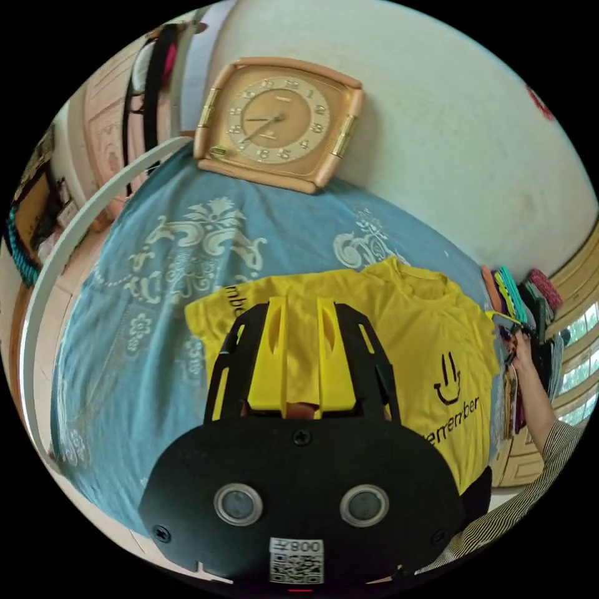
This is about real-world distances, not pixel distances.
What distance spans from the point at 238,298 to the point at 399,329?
352mm

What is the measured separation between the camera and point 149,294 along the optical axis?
254 mm

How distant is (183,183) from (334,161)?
1.484 feet

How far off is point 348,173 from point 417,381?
75.3 centimetres

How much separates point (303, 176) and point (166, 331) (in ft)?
1.797

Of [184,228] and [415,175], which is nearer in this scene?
[184,228]

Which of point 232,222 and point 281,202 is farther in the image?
point 281,202

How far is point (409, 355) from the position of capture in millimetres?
353

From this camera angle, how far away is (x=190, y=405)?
0.705 feet

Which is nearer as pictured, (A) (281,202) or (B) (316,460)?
(B) (316,460)

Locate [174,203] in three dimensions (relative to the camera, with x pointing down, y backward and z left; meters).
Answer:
(-0.263, -0.340, 0.335)

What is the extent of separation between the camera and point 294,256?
38.1 cm

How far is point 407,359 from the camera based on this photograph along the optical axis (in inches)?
13.68

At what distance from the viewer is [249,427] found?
1.94 inches

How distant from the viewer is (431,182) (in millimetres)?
515

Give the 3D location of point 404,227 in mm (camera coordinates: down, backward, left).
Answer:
(-305, -588, -403)

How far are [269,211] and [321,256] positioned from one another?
18.2 centimetres

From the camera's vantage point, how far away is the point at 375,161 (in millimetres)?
512

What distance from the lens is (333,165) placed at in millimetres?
420

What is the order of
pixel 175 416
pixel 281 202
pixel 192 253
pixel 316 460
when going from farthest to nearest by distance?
pixel 281 202 → pixel 192 253 → pixel 175 416 → pixel 316 460

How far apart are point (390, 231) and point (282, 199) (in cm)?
38.1

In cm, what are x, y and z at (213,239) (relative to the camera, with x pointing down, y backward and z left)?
(-14.3, -34.2, 19.5)

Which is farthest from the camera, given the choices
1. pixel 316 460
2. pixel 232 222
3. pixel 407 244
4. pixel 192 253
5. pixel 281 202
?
pixel 407 244
